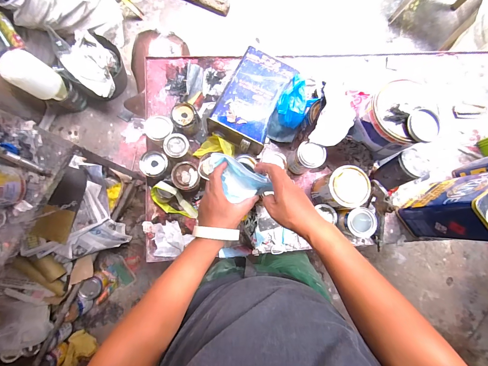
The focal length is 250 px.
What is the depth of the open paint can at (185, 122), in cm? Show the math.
Endpoints: (187, 102), (187, 137)
Physical span ≈ 9.8 cm
Apparent span = 137 - 102 = 35 px
Distance from the camera = focal length × physical span / apparent span = 250 × 9.8 / 35 = 70.0 cm
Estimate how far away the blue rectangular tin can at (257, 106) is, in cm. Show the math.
Endpoints: (275, 58), (230, 142)
Physical span ≈ 26.7 cm
Apparent span = √((275 - 230)² + (142 - 58)²) = 95 px
Distance from the camera = focal length × physical span / apparent span = 250 × 26.7 / 95 = 70.3 cm
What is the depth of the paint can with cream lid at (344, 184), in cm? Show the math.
Endpoints: (311, 187), (371, 187)
Physical span ≈ 16.5 cm
Apparent span = 371 - 311 = 60 px
Distance from the camera = focal length × physical span / apparent span = 250 × 16.5 / 60 = 68.8 cm
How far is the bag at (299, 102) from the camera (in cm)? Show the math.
Endpoints: (310, 84), (281, 125)
Physical span ≈ 13.6 cm
Apparent span = √((310 - 281)² + (125 - 84)²) = 50 px
Distance from the camera = focal length × physical span / apparent span = 250 × 13.6 / 50 = 68.0 cm
